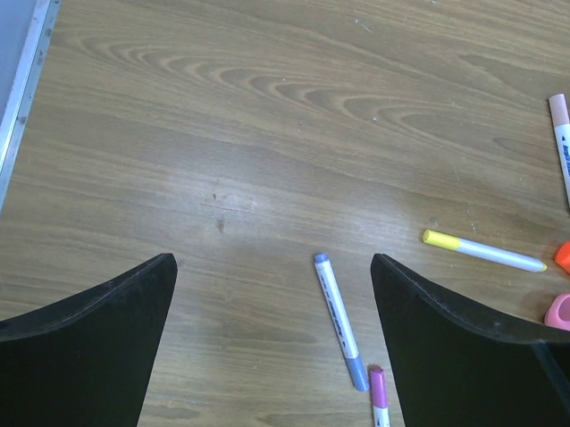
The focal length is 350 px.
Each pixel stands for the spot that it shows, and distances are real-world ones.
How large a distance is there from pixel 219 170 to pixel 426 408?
0.813ft

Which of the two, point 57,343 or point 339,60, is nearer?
point 57,343

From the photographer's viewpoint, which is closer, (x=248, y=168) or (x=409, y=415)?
(x=409, y=415)

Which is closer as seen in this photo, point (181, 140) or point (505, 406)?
point (505, 406)

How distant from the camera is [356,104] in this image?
1.057ft

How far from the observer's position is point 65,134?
0.950 feet

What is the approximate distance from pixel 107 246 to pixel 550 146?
42.6cm

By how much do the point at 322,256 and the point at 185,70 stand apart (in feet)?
0.661

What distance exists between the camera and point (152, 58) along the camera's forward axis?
11.91 inches

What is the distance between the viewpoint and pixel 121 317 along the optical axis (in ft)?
0.334

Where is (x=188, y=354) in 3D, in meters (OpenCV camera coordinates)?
(-0.081, 0.117, 0.289)

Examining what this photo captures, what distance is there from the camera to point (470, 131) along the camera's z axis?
1.098ft

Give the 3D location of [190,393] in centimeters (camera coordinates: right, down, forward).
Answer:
(-7.8, 14.9, 28.7)

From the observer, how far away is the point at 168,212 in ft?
0.968

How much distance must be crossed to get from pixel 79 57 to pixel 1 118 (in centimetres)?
8.1

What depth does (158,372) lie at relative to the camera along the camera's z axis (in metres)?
0.285

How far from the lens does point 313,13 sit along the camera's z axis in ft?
1.061
